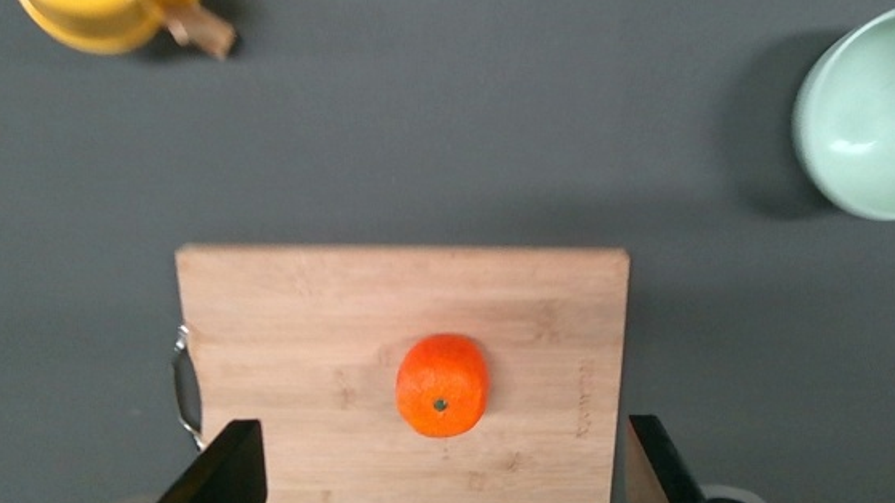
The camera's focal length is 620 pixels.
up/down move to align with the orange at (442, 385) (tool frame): Down: 2.7 inches
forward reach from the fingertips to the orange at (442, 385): 9.7 inches
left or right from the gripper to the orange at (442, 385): Left
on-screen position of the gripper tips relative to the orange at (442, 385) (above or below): Below
